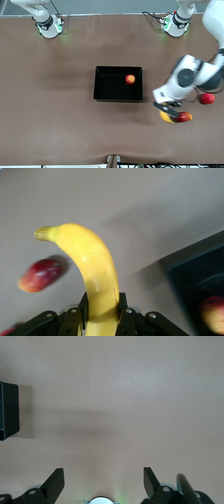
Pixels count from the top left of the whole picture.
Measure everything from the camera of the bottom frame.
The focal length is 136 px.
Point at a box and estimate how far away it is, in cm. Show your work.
Location: (8, 411)
Edge pixels: (9, 383), (9, 436)
Apparent size = 436 − 383 = 53 px
Physical size ≈ 22.6 cm
Depth = focal length × physical size / apparent size = 136 × 22.6 / 53 = 58.0 cm
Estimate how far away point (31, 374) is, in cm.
60.5
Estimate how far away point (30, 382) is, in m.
0.612
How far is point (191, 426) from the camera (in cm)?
64.0
